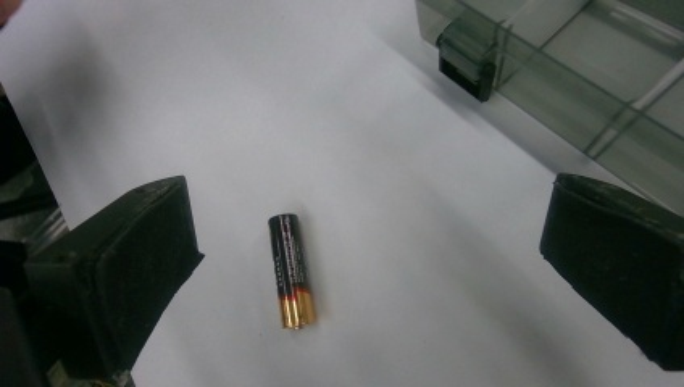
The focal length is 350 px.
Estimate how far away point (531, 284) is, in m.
0.133
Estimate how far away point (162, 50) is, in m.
0.234
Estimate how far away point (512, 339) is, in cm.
13.0
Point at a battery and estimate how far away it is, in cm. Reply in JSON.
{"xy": [297, 313], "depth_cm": 14.7}
